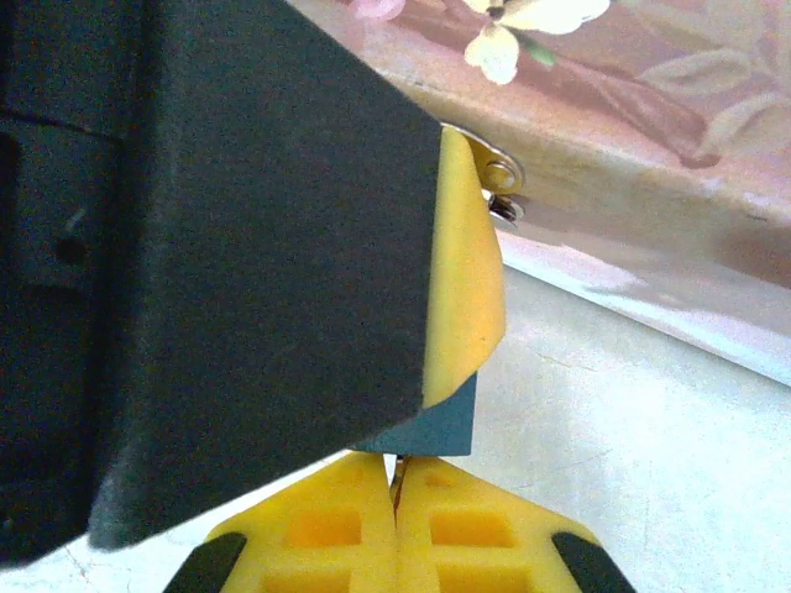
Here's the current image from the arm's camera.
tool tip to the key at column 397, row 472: 0.5 in
